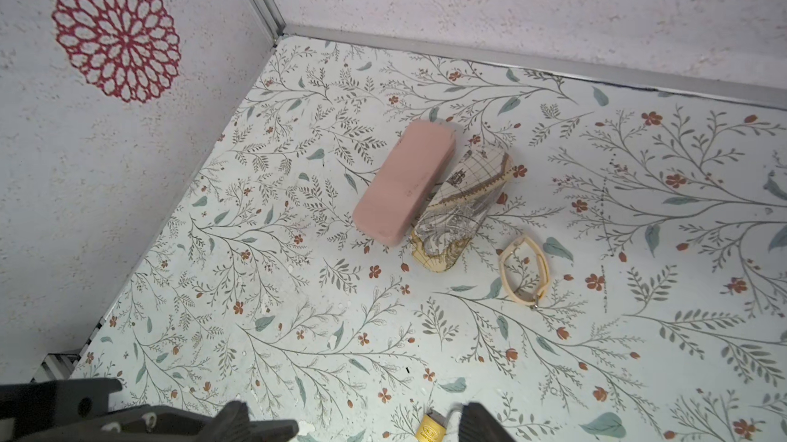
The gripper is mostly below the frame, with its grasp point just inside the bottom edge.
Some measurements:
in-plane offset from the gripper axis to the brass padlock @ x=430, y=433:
right: 7.9 cm, down: 21.6 cm
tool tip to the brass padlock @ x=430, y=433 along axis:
13.7 cm
